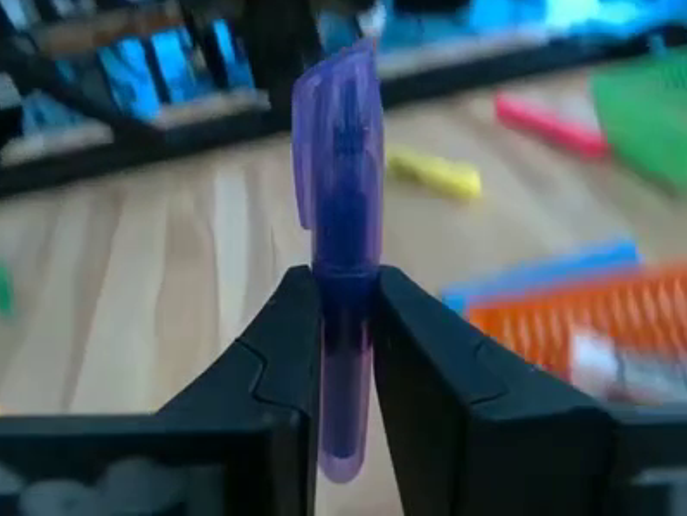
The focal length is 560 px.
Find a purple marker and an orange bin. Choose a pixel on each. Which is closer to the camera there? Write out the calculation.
Purple marker: at (335, 92), depth ≈ 9.0 cm
Orange bin: at (674, 311), depth ≈ 24.7 cm
Comparison: 9.0 < 24.7
Closer: purple marker
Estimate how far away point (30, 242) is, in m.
0.495
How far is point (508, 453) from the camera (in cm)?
5.3
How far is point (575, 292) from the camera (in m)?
0.243
